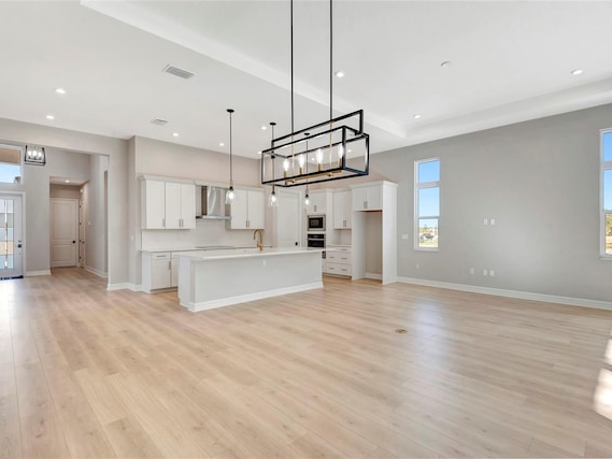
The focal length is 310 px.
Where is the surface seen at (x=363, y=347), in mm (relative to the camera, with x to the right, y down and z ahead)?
(613, 1259, 3289)

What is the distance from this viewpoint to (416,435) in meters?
1.86

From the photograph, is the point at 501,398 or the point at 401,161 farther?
the point at 401,161

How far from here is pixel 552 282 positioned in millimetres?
5268

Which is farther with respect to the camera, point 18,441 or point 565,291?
point 565,291

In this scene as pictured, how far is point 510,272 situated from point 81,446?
256 inches

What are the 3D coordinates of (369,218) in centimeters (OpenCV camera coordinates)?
(170, -29, 822)

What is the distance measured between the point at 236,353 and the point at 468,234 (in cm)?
527

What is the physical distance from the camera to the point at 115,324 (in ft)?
14.1

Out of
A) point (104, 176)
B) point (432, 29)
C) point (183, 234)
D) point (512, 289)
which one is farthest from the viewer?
point (104, 176)

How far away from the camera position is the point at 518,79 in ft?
14.4

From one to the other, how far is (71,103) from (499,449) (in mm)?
6588

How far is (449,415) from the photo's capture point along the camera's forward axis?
2059mm

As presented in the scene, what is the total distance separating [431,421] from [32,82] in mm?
5910

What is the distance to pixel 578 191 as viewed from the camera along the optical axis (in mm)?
4984

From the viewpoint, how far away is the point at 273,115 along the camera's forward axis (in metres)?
5.35

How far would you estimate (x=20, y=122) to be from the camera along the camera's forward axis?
19.0 feet

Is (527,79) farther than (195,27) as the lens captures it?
Yes

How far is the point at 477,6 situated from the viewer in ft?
9.74

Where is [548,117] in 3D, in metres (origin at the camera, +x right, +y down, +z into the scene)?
(4.26, -1.97, 5.28)

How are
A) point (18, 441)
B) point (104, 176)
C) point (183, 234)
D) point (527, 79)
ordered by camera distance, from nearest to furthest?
point (18, 441) < point (527, 79) < point (183, 234) < point (104, 176)

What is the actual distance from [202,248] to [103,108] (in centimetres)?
339

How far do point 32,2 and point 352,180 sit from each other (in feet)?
22.8
